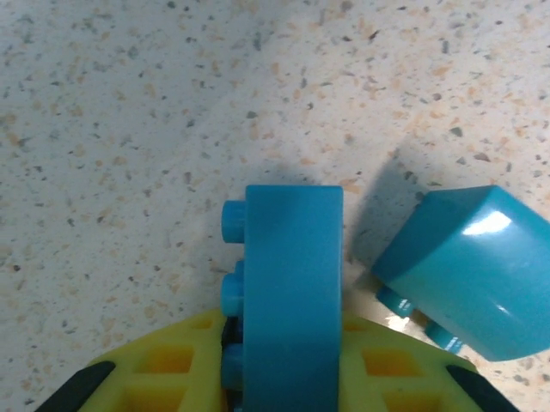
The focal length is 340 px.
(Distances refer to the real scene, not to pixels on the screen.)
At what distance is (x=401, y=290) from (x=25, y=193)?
10.9 cm

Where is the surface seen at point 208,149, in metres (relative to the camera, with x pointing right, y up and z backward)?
(-0.019, 0.016, -0.097)

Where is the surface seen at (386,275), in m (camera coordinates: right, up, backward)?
(0.028, -0.017, -0.083)

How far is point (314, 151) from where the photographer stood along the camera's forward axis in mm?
95

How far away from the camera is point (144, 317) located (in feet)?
0.32

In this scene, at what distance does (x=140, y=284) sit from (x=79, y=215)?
28 millimetres

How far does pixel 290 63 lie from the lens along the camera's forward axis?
0.312 feet

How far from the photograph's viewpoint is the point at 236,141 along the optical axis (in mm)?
96

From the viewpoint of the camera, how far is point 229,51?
0.315ft

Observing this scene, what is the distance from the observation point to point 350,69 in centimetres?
9.4

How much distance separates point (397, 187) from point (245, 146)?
45mm

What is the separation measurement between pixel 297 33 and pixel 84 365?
0.380ft

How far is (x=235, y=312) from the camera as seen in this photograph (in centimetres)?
7.3

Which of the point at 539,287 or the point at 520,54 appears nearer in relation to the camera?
the point at 539,287

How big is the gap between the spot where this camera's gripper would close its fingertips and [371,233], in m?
0.04

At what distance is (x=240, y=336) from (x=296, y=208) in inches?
1.53

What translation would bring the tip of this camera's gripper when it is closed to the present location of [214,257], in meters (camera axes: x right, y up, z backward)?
(-0.019, 0.019, -0.004)

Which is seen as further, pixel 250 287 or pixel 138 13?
pixel 138 13

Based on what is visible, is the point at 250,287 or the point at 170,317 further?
the point at 170,317

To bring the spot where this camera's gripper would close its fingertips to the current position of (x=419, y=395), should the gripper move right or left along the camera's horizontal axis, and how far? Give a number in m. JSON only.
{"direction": "right", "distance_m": 0.024}

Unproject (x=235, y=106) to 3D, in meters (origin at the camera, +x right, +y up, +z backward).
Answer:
(-0.011, 0.028, -0.096)

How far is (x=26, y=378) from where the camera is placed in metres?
0.10

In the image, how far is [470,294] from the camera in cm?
6.8
